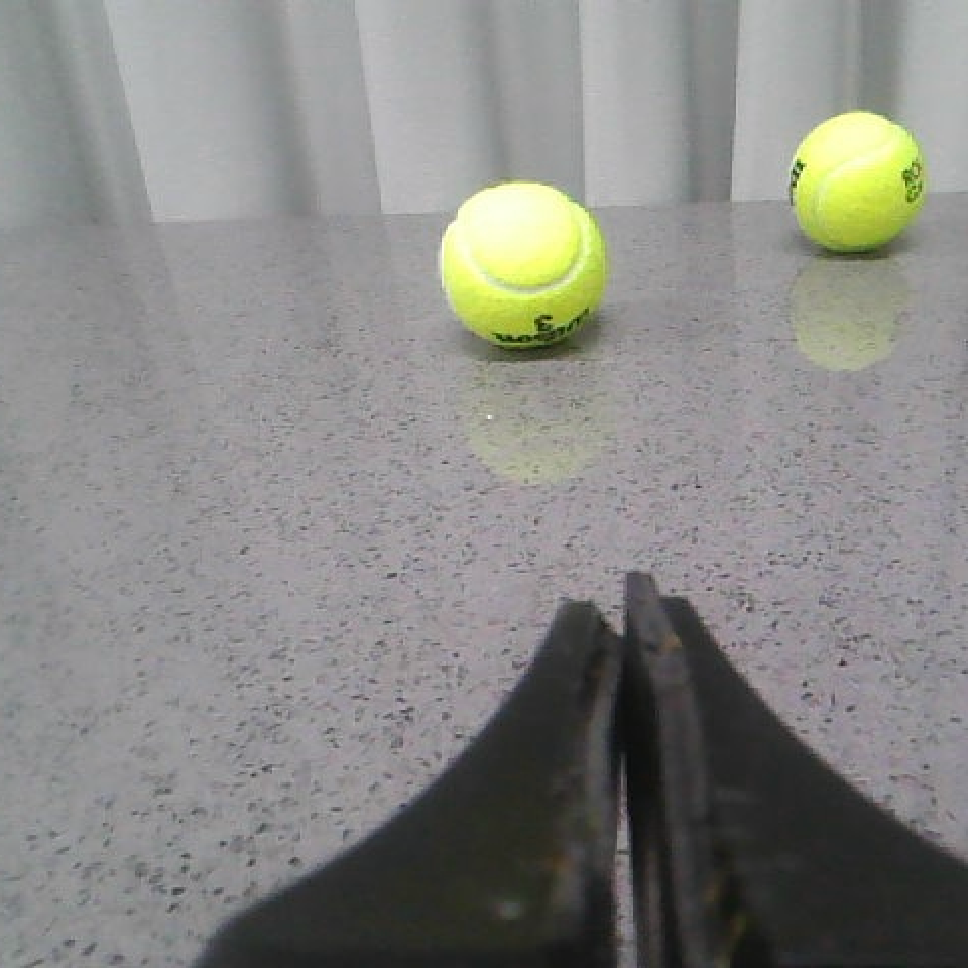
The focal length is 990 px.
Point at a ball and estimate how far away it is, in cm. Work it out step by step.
Location: (521, 261)
Edges: (440, 265), (606, 265)
Size in the image = 606 - 440 = 166 px
Real size: about 6.6 cm
Distance from the camera = focal length * real size / size in the image = 990 * 6.6 / 166 = 39.4 cm
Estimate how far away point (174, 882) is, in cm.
18.3
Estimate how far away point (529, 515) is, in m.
0.294
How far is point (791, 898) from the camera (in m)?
0.062
